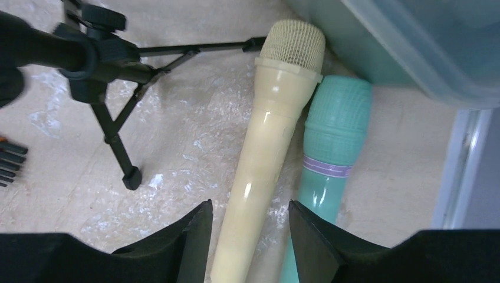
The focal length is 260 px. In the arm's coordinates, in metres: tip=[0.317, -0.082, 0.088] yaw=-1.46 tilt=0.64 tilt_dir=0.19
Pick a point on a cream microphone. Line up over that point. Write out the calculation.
Cream microphone: at (265, 147)
Going straight down, the gripper lands at: (254, 186)
Error right in the picture ≈ 0.008 m
Error up in the picture ≈ 0.030 m
Picture right, in the arm's axes = (cos(yaw), sin(yaw)) = (cos(-1.46), sin(-1.46)) = (0.111, -0.994)
Picture up, in the arm's axes = (-sin(yaw), cos(yaw)) = (0.994, 0.111)
Move = error right × picture right + error up × picture up = 0.008 × (0.111, -0.994) + 0.030 × (0.994, 0.111) = (0.031, -0.005) m
Goal = tip + move = (0.317, -0.082) + (0.031, -0.005) = (0.348, -0.087) m
Length of the move = √(0.031² + (-0.005)²) = 0.031 m
Lined up to begin with (within 0.02 m)? 0.031 ≥ 0.02, so no
